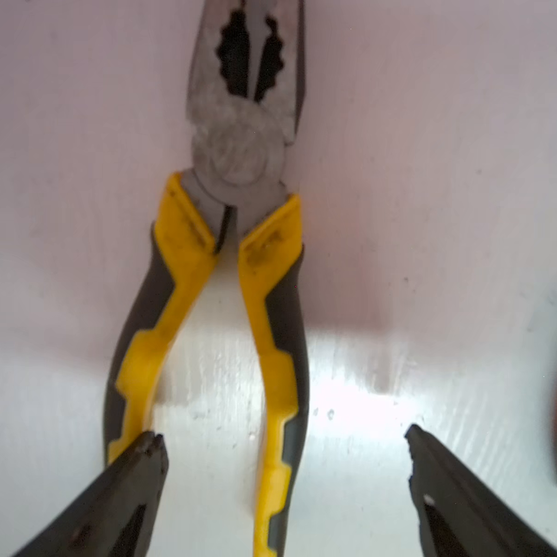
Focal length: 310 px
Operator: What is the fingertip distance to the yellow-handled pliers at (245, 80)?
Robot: 3.7 in.
